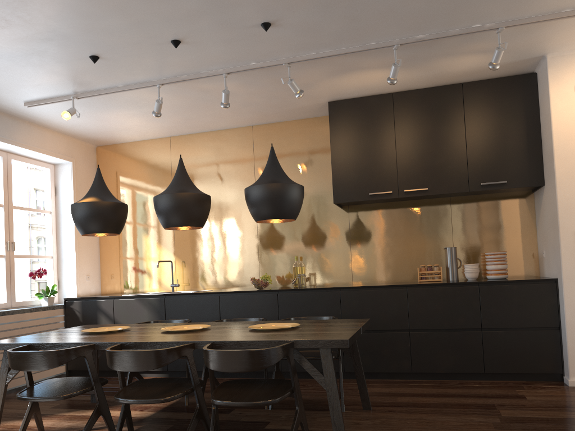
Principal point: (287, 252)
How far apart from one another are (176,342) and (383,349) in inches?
92.0

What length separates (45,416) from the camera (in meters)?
3.97

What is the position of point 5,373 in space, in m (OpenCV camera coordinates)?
(-1.91, 0.82, 3.36)

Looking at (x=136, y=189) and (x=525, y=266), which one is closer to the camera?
(x=525, y=266)

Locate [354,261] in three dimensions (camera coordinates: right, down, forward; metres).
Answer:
(0.74, 0.10, 5.45)

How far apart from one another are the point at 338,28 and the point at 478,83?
1828mm

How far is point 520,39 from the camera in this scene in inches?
153

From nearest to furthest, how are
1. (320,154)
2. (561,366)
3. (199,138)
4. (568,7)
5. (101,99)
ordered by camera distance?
(568,7) → (561,366) → (101,99) → (320,154) → (199,138)

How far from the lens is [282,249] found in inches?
224

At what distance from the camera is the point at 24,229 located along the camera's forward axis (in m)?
20.8

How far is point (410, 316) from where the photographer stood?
460 cm

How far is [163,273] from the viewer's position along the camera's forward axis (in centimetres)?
608

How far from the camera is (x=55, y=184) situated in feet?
19.6

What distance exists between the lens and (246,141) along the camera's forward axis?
19.1ft

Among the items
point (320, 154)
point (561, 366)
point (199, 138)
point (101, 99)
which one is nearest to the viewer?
point (561, 366)

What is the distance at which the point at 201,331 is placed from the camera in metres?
3.40

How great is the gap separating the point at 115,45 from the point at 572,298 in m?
4.12

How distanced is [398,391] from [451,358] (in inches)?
25.3

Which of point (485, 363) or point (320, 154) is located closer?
point (485, 363)

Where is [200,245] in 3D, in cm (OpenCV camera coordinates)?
(-105, -9, 596)

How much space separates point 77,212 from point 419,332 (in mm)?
3083

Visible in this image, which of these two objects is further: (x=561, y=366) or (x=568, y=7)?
(x=561, y=366)

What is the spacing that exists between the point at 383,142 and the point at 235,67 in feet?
5.43
